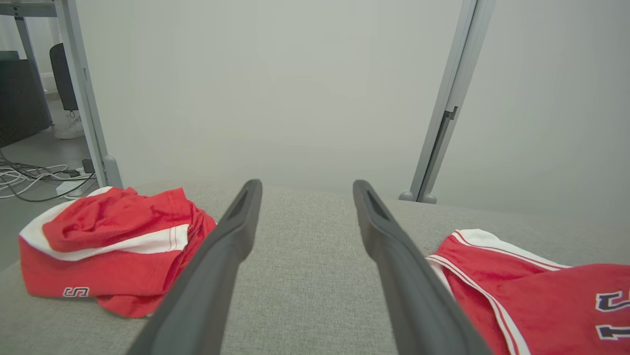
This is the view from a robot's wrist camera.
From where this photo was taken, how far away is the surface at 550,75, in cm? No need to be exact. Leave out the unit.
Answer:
56
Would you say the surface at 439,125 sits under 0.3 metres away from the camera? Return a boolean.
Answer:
false
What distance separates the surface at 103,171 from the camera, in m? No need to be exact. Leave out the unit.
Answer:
0.82
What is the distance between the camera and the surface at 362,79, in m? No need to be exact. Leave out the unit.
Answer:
0.61
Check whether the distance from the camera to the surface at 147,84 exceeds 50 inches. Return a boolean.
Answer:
false
